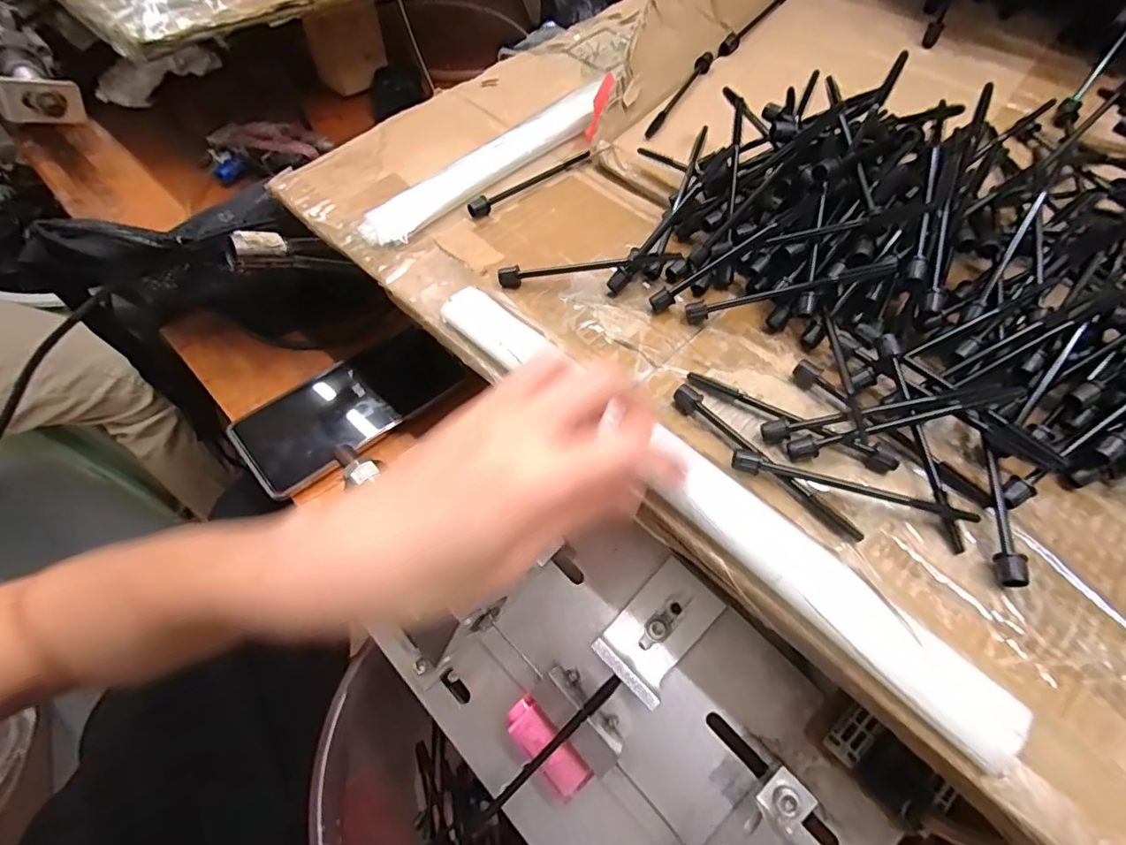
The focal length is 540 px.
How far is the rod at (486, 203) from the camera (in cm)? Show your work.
Endpoints: (468, 213), (591, 152)
Physical size: about 8.8 cm
Size in the image = sqrt((591 - 468)^2 + (213 - 152)^2) = 137 px
Distance from the camera = focal length * physical size / size in the image = 540 * 8.8 / 137 = 34.7 cm
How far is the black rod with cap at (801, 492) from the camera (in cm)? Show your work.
Endpoints: (676, 389), (855, 543)
Physical size: about 10.5 cm
Size in the image = sqrt((855 - 676)^2 + (543 - 389)^2) = 236 px
Distance from the camera = focal length * physical size / size in the image = 540 * 10.5 / 236 = 24.0 cm
